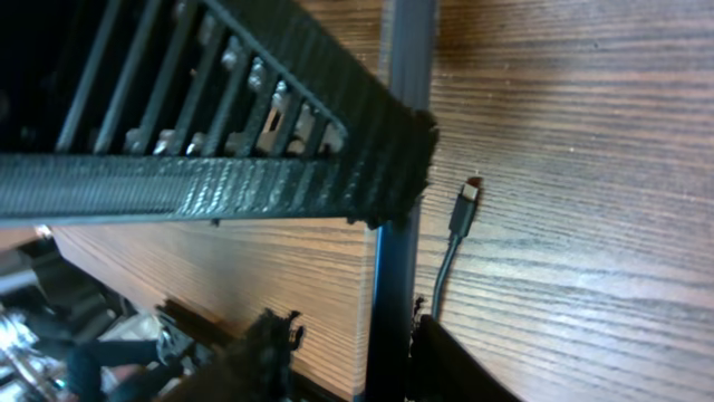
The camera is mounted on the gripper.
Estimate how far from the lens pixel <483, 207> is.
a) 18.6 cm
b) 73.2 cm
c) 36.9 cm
a
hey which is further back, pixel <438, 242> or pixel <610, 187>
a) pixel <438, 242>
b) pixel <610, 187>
a
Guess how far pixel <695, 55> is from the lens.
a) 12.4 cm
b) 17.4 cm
a
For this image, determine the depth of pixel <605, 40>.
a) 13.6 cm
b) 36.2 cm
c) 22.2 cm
a
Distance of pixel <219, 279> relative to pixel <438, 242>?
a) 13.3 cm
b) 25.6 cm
b
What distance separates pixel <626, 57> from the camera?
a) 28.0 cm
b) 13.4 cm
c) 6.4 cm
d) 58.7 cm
b
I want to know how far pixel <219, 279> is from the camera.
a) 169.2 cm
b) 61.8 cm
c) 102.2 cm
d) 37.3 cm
d
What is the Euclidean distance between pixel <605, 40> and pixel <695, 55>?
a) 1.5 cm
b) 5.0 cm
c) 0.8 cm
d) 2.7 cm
d
